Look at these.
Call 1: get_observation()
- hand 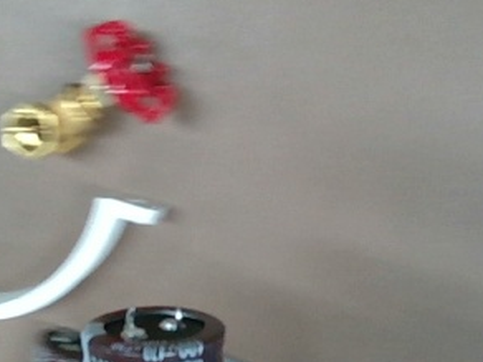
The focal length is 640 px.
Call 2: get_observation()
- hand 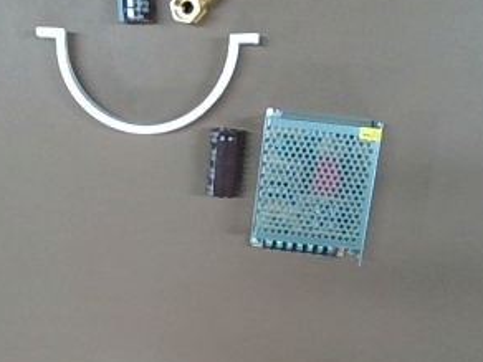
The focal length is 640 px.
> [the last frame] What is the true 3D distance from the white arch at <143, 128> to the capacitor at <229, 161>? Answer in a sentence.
The distance separating the white arch at <143, 128> and the capacitor at <229, 161> is roughly 0.083 meters.
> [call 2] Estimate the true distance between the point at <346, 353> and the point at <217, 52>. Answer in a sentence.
The point at <346, 353> and the point at <217, 52> sit about 0.318 meters from each other.
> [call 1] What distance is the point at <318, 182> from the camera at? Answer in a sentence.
The range from the camera to the point at <318, 182> is 0.317 meters.
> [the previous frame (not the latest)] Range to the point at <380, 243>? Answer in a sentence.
The estimated depth of the point at <380, 243> from the camera is 0.320 meters.
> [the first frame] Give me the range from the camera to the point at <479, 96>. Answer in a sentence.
Measured from the camera, the point at <479, 96> is 0.305 meters away.
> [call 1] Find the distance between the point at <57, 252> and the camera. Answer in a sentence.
From where the picture was taken, the point at <57, 252> is about 0.333 meters away.
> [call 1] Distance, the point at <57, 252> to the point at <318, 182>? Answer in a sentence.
distance from the point at <57, 252> to the point at <318, 182> is roughly 0.141 meters
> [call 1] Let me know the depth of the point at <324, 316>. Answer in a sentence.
The camera is separated from the point at <324, 316> by 0.327 meters.
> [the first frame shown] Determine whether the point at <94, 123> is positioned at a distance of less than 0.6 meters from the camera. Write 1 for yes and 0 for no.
1
